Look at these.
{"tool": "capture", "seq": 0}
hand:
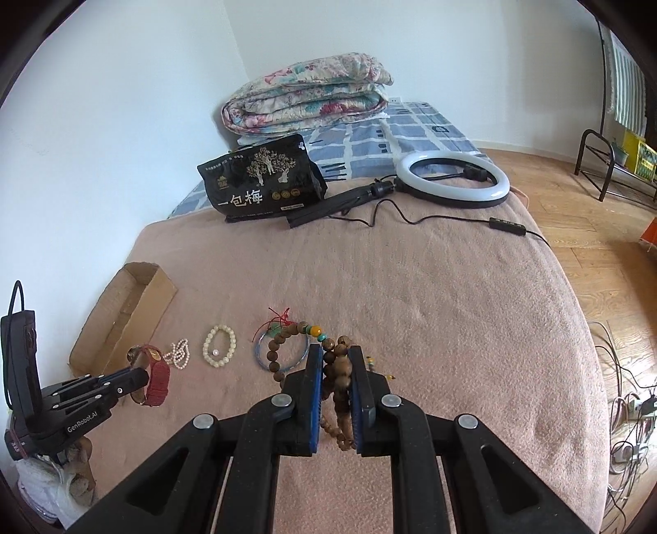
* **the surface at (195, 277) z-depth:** 16.7 inches
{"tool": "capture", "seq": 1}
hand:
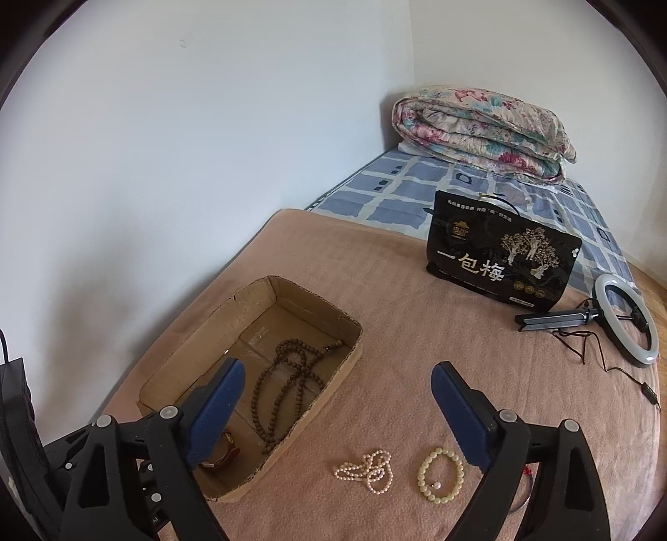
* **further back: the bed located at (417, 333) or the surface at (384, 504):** the bed located at (417, 333)
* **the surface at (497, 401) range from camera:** 10.0 inches
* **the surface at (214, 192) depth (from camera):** 15.9 inches
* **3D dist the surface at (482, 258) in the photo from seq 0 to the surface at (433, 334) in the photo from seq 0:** 5.9 inches
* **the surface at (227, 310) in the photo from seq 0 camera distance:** 14.0 inches
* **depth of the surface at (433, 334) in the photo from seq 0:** 10.5 inches
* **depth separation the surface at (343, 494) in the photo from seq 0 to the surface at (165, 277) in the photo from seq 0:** 8.0 inches
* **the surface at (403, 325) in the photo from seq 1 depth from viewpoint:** 13.9 inches
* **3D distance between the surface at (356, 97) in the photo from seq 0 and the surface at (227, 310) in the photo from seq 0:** 38.8 inches
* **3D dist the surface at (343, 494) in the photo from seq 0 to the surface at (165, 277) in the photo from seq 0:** 16.7 inches
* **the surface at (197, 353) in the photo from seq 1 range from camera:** 11.7 inches
